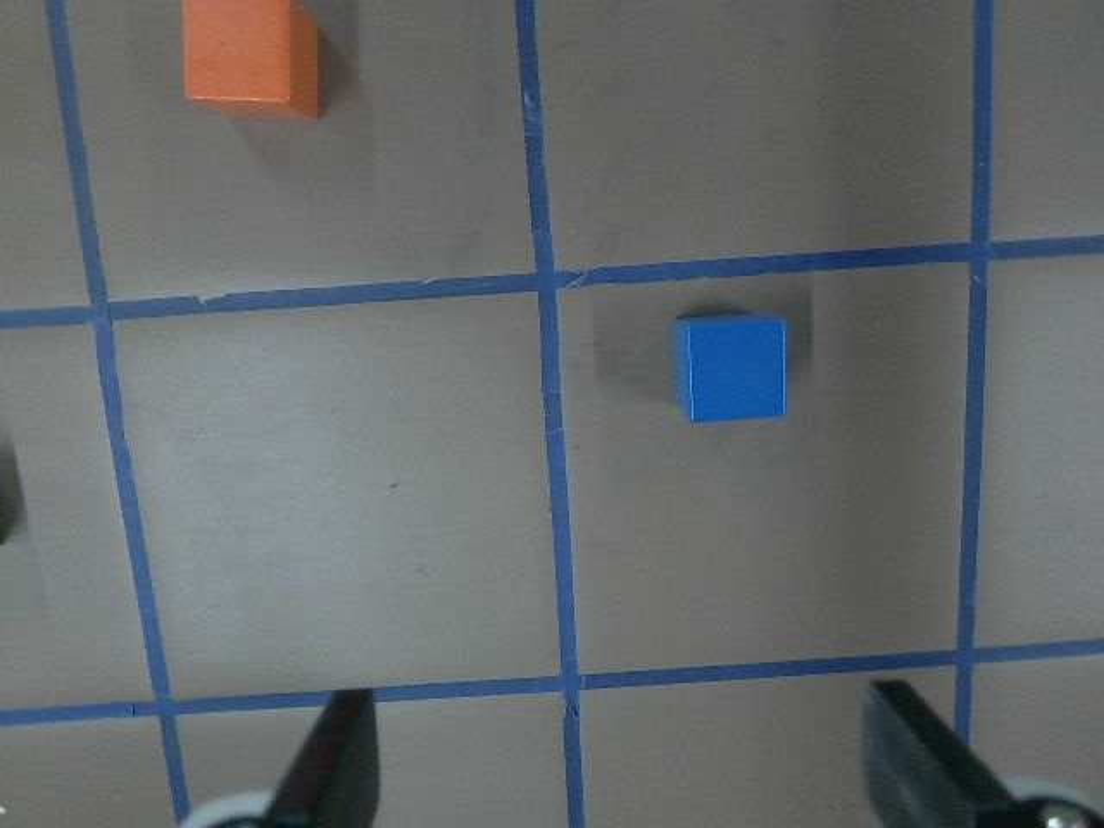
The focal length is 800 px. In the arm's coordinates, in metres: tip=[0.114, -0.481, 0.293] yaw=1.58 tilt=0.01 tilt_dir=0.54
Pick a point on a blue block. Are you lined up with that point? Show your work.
Blue block: pixel (730, 357)
Spot straight below the gripper: (575, 454)
Offset right in the picture ≈ 0.077 m
Offset up in the picture ≈ 0.055 m
Picture right, in the arm's axes = (cos(yaw), sin(yaw)) = (cos(1.58), sin(1.58)) = (-0.009, 1.000)
Picture up, in the arm's axes = (-sin(yaw), cos(yaw)) = (-1.000, -0.009)
Move = offset right * picture right + offset up * picture up = 0.077 * (-0.009, 1.000) + 0.055 * (-1.000, -0.009) = (-0.056, 0.077) m
New position = tip + move = (0.114, -0.481) + (-0.056, 0.077) = (0.058, -0.404) m
Distance to move = sqrt((-0.056)^2 + 0.077^2) = 0.095 m
Lined up (within 0.02 m)? 0.095 >= 0.02, so no
